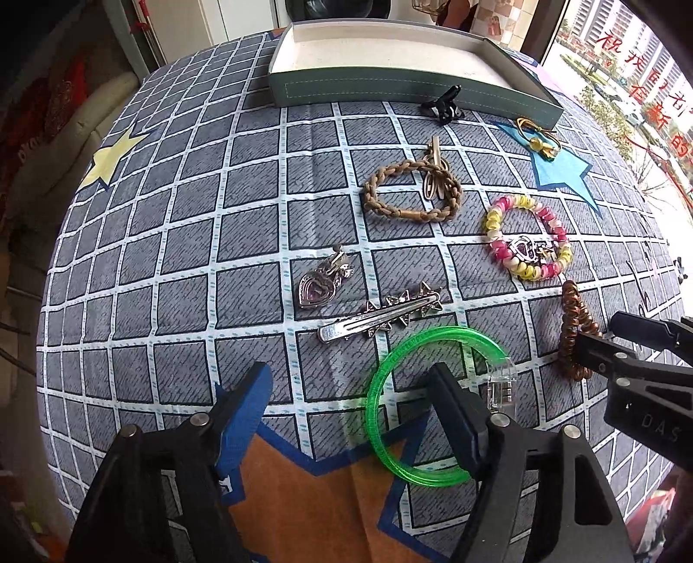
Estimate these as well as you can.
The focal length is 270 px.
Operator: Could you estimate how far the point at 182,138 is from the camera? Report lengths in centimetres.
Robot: 17.7 centimetres
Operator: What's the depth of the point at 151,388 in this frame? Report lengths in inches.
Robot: 4.6 inches
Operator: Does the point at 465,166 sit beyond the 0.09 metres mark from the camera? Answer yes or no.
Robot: yes
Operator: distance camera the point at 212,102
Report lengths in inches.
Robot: 7.6 inches
